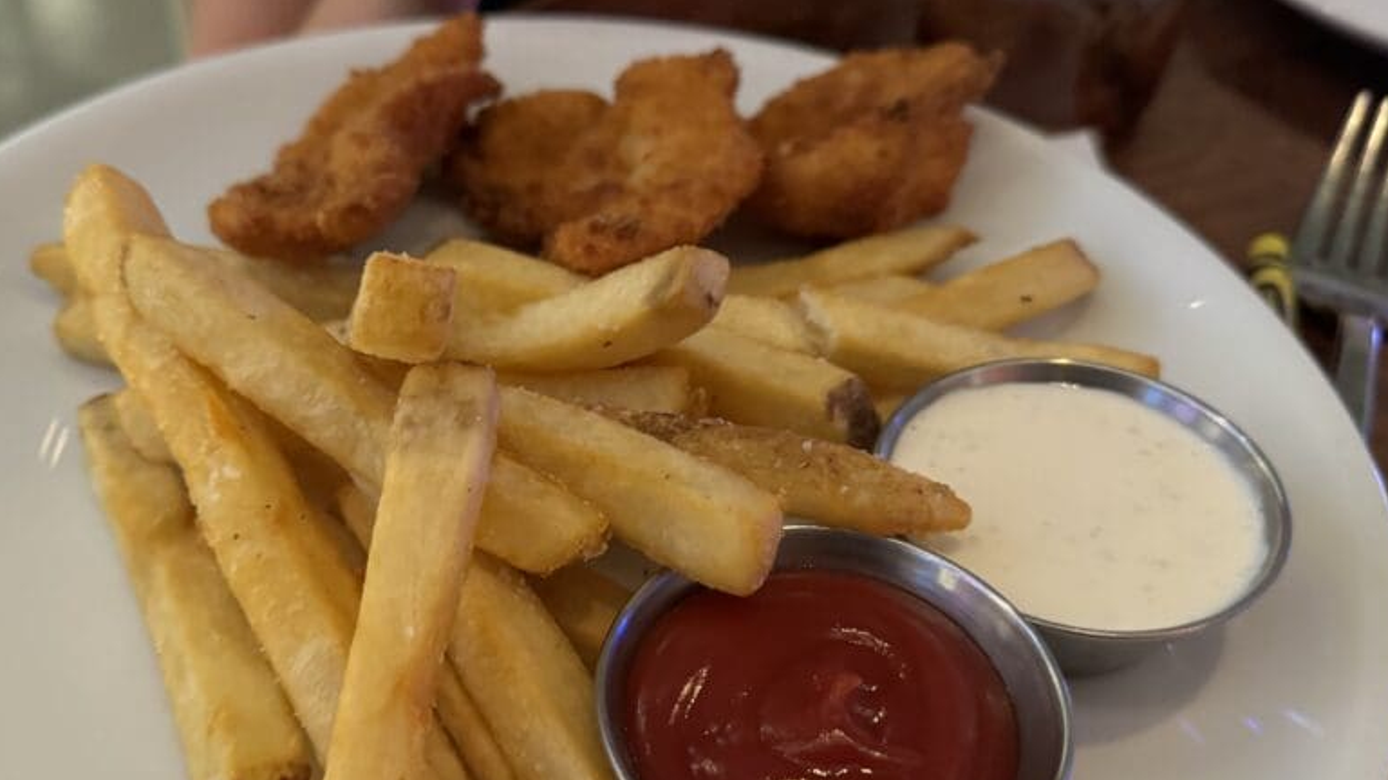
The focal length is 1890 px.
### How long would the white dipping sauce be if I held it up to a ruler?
6.0cm

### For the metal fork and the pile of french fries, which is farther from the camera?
the metal fork

